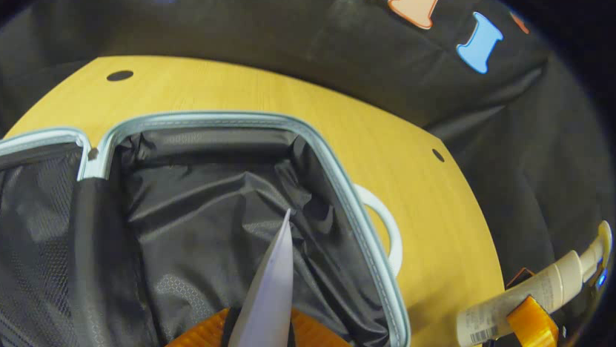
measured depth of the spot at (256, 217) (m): 0.244
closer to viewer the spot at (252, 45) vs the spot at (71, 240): spot at (71, 240)
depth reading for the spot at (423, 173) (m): 0.553
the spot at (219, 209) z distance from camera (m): 0.230
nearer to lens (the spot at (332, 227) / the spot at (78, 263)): spot at (78, 263)
